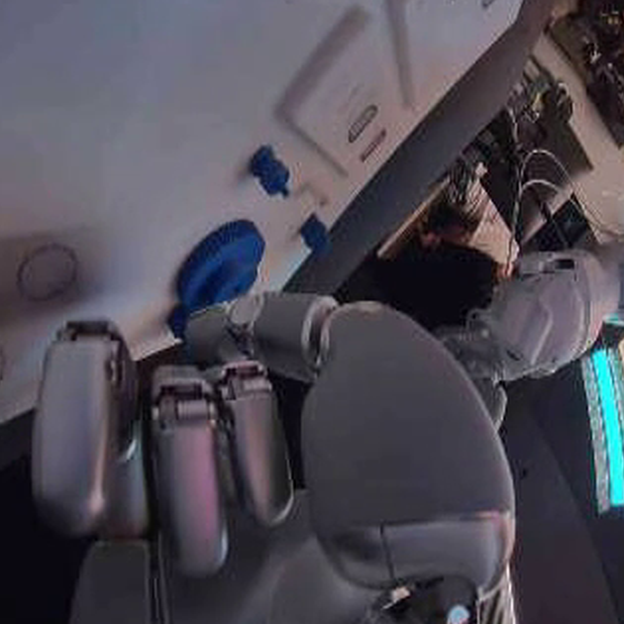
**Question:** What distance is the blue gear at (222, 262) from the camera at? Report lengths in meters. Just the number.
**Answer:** 0.146

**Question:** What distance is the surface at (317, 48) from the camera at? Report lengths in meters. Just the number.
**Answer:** 0.092

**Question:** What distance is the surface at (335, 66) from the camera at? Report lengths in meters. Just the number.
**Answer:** 0.097

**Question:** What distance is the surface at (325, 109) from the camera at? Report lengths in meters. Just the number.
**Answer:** 0.117

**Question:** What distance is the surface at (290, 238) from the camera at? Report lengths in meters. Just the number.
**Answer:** 0.228

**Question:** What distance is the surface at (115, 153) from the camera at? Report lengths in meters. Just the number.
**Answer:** 0.061

